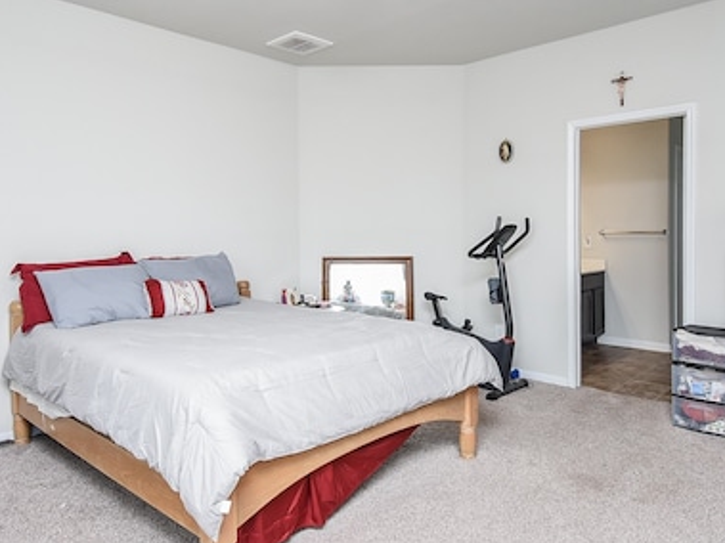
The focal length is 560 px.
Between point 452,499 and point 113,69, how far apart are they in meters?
3.21

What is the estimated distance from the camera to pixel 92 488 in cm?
265

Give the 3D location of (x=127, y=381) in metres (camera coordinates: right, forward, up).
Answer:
(-0.88, 2.13, -0.41)

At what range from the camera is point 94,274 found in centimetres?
313

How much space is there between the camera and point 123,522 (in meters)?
2.35

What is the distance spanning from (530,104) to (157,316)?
3.10 m

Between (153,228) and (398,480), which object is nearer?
(398,480)

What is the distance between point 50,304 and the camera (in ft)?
9.58

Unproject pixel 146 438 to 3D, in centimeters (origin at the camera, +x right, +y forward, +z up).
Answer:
(-75, 198, -58)

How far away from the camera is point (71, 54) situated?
3.34 metres

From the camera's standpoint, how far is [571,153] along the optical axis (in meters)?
4.09

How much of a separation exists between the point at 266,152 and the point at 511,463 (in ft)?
9.71

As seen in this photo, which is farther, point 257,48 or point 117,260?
point 257,48

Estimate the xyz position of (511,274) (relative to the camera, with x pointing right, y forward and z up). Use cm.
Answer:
(120, 450, -1)

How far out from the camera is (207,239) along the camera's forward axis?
413cm

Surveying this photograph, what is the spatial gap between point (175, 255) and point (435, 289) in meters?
2.14

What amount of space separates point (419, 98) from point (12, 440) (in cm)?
375

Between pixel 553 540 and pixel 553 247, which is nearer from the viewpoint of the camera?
pixel 553 540

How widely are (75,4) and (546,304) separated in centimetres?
382

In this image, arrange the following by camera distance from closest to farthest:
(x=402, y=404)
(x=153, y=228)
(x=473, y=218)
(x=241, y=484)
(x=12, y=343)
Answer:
1. (x=241, y=484)
2. (x=402, y=404)
3. (x=12, y=343)
4. (x=153, y=228)
5. (x=473, y=218)

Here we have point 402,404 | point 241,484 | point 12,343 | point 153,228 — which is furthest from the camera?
point 153,228

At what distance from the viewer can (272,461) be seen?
2.04 m

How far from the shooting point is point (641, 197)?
5358 millimetres
